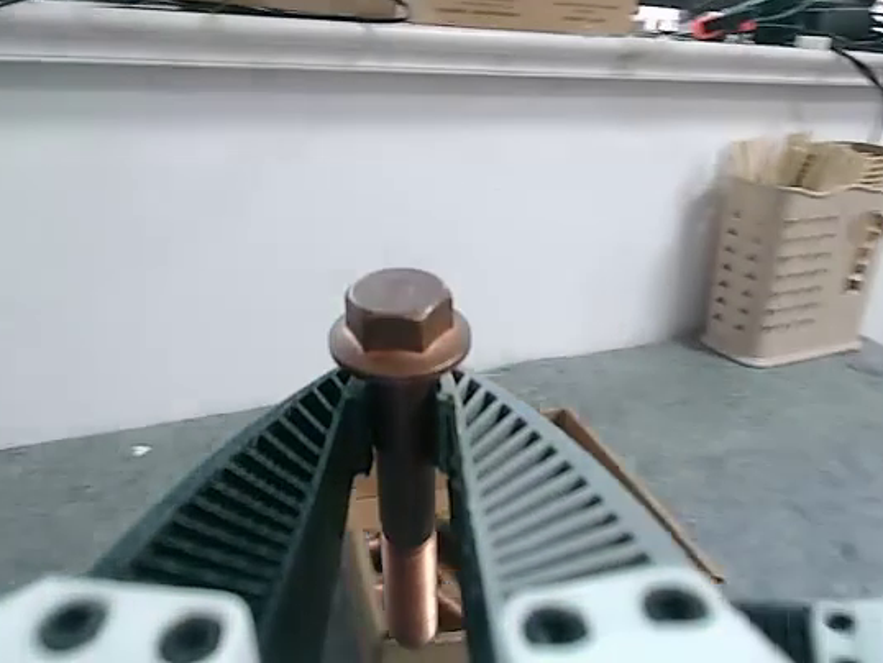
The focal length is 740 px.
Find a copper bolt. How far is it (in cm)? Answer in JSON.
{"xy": [404, 448], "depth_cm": 13.3}
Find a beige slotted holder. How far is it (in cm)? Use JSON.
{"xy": [793, 255], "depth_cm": 71.2}
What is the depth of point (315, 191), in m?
0.545
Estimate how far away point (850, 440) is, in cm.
58.6
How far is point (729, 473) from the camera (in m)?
0.527
